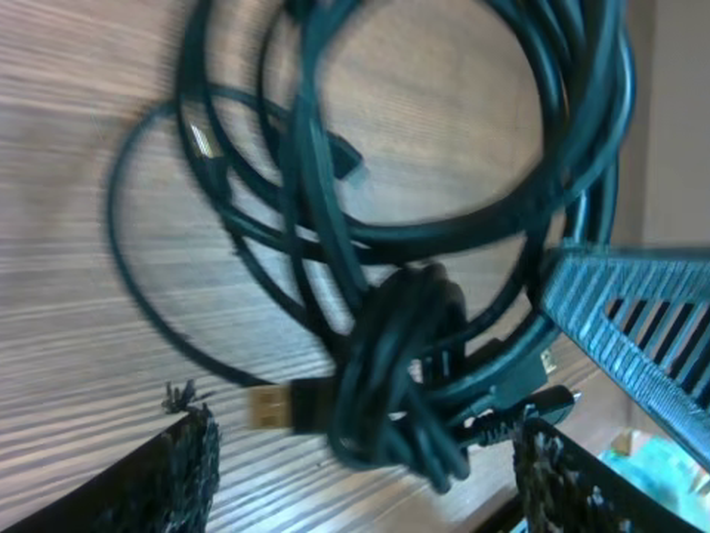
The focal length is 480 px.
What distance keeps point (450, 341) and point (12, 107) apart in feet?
0.613

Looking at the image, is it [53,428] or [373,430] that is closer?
[373,430]

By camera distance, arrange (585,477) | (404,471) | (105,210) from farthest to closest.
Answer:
1. (404,471)
2. (105,210)
3. (585,477)

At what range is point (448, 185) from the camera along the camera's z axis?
391 millimetres

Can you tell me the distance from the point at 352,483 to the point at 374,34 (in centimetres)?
30.7

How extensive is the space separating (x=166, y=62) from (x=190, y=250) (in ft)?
0.291

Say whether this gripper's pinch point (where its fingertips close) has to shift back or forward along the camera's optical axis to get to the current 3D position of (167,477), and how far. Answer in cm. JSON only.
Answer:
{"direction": "back", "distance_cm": 2.1}

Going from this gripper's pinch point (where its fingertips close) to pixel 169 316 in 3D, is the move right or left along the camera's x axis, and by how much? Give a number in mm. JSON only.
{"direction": "left", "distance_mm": 93}

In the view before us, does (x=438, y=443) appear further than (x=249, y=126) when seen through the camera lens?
No

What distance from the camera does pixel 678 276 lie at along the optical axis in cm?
10.4

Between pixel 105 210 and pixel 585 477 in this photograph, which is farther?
pixel 105 210

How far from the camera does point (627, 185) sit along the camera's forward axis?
0.716m

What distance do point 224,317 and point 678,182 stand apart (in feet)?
2.605

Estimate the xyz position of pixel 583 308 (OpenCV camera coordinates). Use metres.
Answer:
(0.054, 0.010, 0.110)

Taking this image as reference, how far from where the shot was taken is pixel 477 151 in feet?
1.365

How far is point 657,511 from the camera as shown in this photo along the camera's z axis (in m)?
0.059

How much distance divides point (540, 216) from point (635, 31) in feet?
2.507

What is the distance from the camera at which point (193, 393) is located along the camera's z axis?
248 millimetres

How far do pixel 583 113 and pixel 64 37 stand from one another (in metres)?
0.201

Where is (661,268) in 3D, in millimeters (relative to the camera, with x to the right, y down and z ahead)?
(69, 0, 105)

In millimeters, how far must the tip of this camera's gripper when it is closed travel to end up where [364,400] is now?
16

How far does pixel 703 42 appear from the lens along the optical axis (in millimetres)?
719

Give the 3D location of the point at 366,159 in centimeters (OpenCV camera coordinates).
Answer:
(0.8, -7.2, 32.2)

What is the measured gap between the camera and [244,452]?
27.2 cm

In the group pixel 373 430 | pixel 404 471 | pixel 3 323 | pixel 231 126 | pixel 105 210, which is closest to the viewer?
pixel 373 430

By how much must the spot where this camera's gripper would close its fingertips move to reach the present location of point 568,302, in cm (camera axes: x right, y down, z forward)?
(4.7, -2.5, 1.6)

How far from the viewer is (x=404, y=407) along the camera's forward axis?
0.114 meters
